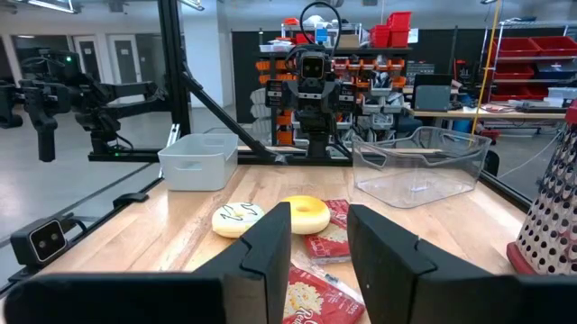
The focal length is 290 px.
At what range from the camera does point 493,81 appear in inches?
138.11

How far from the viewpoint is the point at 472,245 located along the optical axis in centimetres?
41.5

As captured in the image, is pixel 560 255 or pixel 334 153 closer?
pixel 560 255

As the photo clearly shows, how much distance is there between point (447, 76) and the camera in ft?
6.693

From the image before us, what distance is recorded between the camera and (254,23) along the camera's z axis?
448.0cm

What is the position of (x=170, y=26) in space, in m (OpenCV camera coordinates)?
(-0.282, -0.327, 0.687)

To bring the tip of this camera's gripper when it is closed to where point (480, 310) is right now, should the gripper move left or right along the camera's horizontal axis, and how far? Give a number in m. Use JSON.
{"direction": "right", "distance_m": 0.017}

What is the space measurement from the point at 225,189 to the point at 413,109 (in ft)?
6.387

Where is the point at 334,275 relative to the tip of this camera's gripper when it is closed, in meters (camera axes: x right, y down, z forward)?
(0.043, 0.116, 0.241)

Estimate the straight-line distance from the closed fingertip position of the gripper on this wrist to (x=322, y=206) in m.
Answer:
0.346

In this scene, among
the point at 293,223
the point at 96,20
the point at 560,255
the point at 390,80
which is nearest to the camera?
the point at 560,255

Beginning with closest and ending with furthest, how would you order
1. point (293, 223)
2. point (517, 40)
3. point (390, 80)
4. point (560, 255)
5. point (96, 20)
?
point (560, 255) < point (293, 223) < point (390, 80) < point (517, 40) < point (96, 20)

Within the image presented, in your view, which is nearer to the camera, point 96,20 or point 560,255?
point 560,255

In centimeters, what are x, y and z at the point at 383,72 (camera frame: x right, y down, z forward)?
(70.0, -68.3, 216.2)

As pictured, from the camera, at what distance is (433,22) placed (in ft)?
13.302

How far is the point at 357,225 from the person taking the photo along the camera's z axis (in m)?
0.091

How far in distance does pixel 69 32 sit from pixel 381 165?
5.127 meters

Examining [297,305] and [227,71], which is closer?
[297,305]

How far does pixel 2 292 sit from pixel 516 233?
27.30 inches

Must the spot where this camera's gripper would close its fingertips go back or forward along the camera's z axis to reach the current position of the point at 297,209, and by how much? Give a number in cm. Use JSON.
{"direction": "forward", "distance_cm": 34.0}

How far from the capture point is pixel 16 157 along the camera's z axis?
364.7 cm

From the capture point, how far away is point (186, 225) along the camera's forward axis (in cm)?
48.0

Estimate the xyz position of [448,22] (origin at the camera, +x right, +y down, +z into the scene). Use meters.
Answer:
(2.214, -1.969, 4.020)

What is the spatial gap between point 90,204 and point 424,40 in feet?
14.396

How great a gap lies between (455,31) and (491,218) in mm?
4303

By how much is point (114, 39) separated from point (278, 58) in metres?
3.288

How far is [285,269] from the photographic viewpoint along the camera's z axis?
0.279 ft
